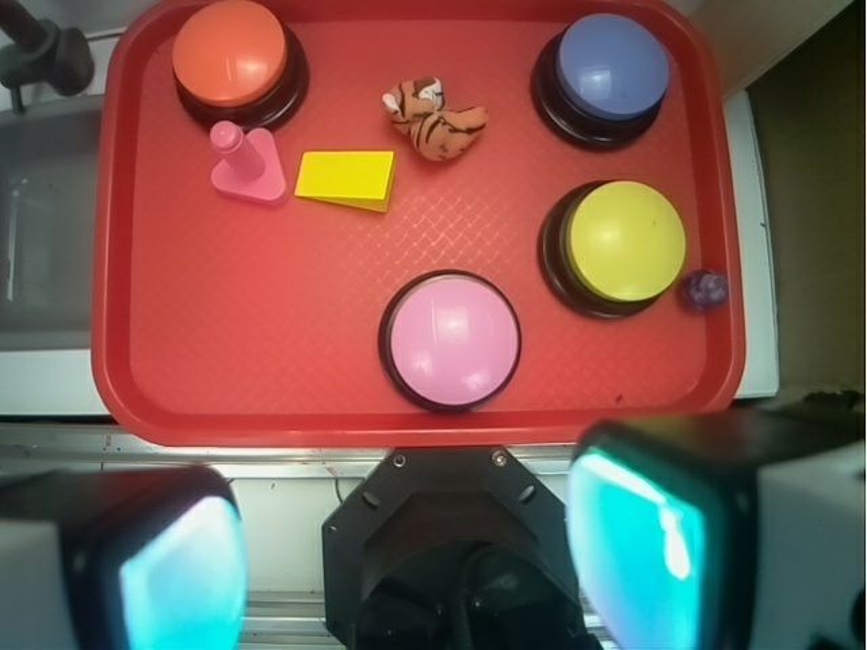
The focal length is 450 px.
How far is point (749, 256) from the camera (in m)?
0.299
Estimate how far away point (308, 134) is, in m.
0.289
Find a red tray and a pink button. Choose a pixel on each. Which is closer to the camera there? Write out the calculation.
Red tray: at (245, 340), depth ≈ 28.4 cm
Pink button: at (450, 340), depth ≈ 25.0 cm
Compare the depths: 25.0 < 28.4
Answer: pink button
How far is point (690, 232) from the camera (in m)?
0.290
